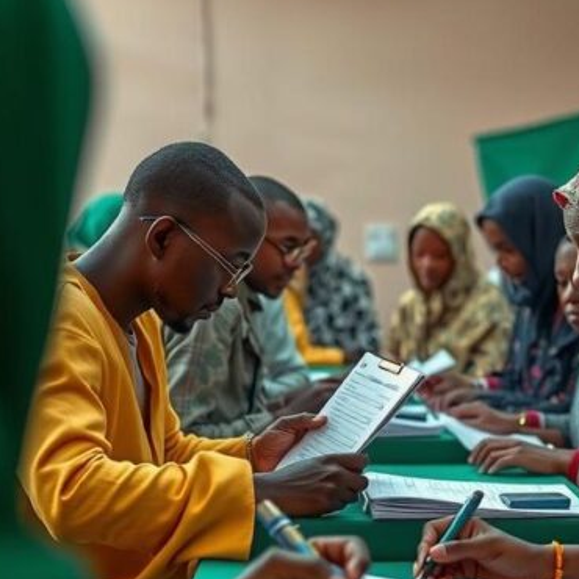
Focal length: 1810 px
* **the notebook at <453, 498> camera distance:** 6.7 ft
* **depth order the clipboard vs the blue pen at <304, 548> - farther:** the clipboard
